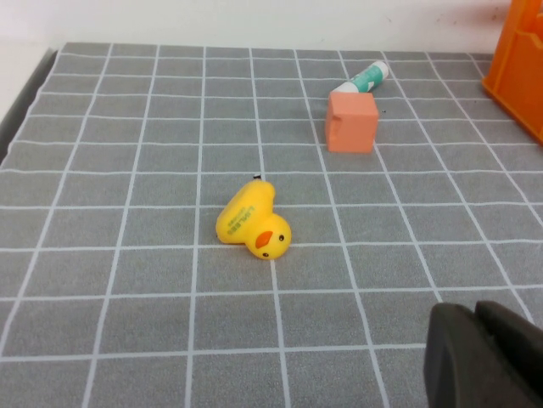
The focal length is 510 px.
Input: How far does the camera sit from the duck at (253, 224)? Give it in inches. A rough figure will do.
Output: About 13 inches
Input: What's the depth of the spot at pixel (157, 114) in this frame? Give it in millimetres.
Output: About 469 millimetres
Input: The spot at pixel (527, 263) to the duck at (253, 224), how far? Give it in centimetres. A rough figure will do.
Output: About 18 centimetres
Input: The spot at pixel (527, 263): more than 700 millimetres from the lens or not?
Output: No
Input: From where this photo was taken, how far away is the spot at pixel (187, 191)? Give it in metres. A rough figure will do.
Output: About 0.39 metres
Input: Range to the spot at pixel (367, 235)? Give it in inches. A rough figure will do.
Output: About 14 inches
